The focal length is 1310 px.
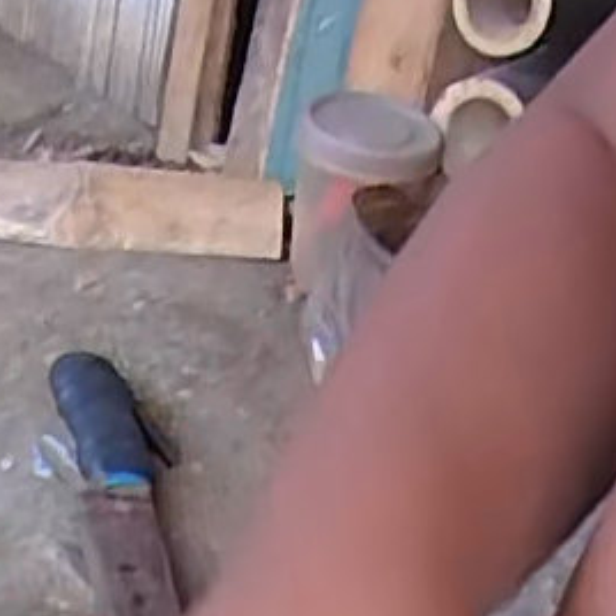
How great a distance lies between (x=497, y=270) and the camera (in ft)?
1.020

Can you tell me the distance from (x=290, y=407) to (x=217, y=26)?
44.9cm

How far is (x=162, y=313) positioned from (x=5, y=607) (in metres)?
0.327

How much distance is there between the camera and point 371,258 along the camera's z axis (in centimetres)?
87.5

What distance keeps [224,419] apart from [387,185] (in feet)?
0.677

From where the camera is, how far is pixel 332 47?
3.725 feet

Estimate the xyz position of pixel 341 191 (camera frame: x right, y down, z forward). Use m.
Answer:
(0.025, -0.089, 1.010)

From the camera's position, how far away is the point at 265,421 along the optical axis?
908 mm

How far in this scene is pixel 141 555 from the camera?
2.418 ft

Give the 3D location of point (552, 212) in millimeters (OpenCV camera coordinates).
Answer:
(57, -22, 312)

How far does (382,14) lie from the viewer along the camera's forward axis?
108.9cm

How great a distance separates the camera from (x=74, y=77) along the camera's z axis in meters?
1.351

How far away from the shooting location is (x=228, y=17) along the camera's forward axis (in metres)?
1.215

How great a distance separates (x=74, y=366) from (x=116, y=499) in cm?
11.1

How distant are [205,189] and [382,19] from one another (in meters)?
0.204

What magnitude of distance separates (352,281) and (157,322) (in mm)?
169

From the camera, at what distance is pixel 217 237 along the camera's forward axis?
1072 mm

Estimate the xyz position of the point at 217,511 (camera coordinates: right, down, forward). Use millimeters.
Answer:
(-57, 127, 828)
